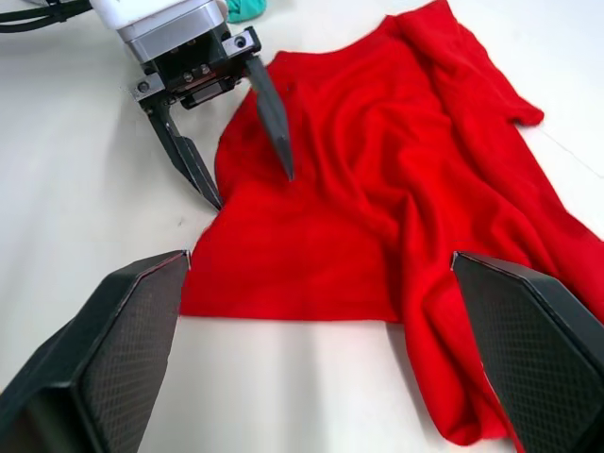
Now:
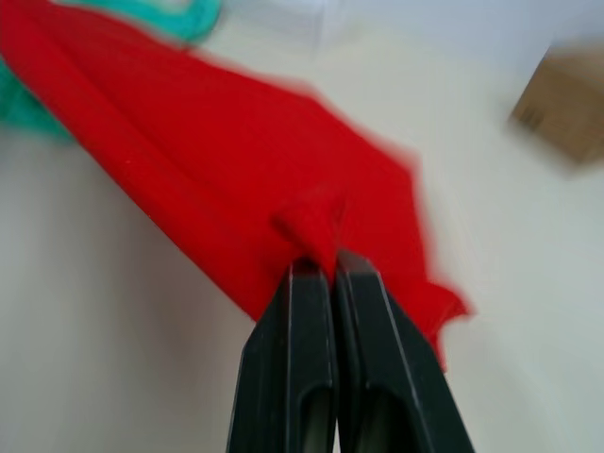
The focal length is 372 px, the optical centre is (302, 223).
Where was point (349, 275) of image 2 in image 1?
on the gripper
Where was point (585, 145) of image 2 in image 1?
out of view
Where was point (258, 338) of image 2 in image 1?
on the gripper
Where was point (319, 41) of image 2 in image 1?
out of view
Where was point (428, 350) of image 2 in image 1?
on the gripper
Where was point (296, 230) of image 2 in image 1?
moved
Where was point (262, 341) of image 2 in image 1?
on the gripper
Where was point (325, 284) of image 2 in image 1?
on the gripper
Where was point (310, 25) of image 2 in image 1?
out of view
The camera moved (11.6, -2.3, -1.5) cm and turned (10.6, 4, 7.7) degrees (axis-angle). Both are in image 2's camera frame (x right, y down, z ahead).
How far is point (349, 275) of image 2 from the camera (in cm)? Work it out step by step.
Match in image 1: it moves with the camera, so can't triangulate
Depth by eye ≈ 7.2 cm
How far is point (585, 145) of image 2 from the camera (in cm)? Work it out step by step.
Match in image 1: out of view, so can't triangulate
Depth by eye ≈ 38.7 cm
